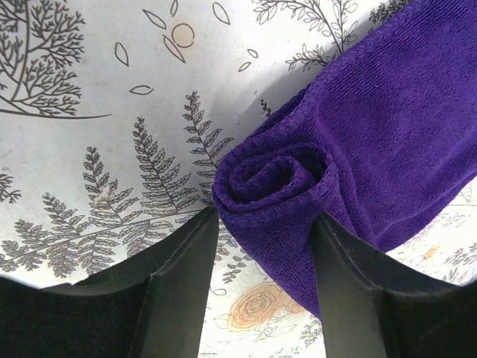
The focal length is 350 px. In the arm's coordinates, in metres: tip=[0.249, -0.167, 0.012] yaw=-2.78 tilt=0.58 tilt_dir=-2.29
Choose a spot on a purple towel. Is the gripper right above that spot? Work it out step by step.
Purple towel: pixel (426, 101)
Going straight down, the gripper lands at: (262, 214)
Gap right in the picture ≈ 0.092 m
Gap up in the picture ≈ 0.032 m
Picture right, in the arm's axes = (cos(yaw), sin(yaw)) = (cos(-2.78), sin(-2.78)) = (-0.935, -0.354)
Picture up, in the arm's axes = (-sin(yaw), cos(yaw)) = (0.354, -0.935)
Move = gap right × picture right + gap up × picture up = 0.092 × (-0.935, -0.354) + 0.032 × (0.354, -0.935) = (-0.075, -0.062) m
Goal = tip + move = (0.249, -0.167) + (-0.075, -0.062) = (0.174, -0.229) m
Distance to move = √((-0.075)² + (-0.062)²) = 0.097 m
Lined up (within 0.02 m)? 0.097 ≥ 0.02, so no
